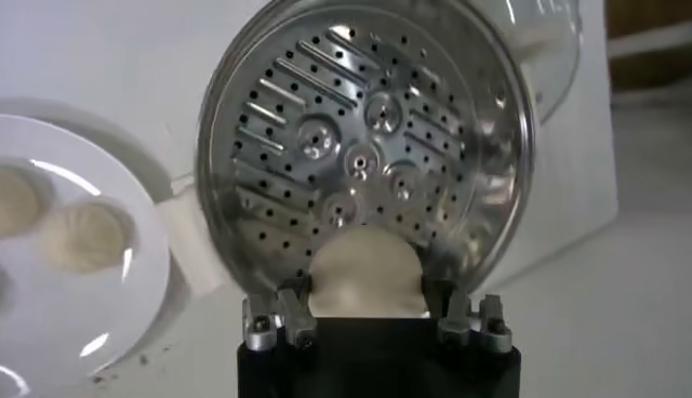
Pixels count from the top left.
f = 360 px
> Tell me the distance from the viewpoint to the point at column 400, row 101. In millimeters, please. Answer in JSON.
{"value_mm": 353}
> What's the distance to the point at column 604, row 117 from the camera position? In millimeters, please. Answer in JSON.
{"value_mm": 634}
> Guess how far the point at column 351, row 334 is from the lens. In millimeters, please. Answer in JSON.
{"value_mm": 153}
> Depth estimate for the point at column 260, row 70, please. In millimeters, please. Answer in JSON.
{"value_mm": 305}
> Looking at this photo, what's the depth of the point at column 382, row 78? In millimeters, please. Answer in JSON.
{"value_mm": 343}
